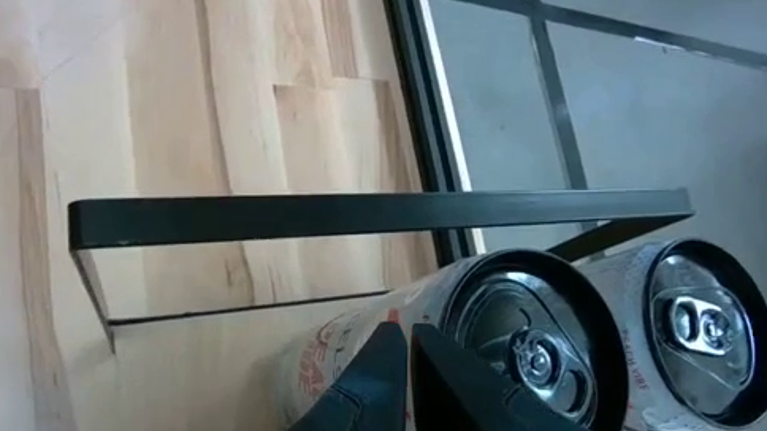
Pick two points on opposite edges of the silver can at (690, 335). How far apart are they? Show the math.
True span ≈ 5.3 cm
Edges: (657, 244), (725, 429)
Apparent span = sqrt((725 - 657)^2 + (429 - 244)^2) = 197 px
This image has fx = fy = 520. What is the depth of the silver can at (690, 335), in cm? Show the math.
Distance from the camera = focal length * true span / apparent span = 520 * 5.3 / 197 = 14.0 cm
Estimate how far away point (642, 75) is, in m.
1.89
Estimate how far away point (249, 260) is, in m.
0.30
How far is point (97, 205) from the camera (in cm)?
10.8
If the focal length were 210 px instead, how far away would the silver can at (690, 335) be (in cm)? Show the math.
Distance from the camera = focal length * true span / apparent span = 210 * 5.3 / 197 = 5.6 cm
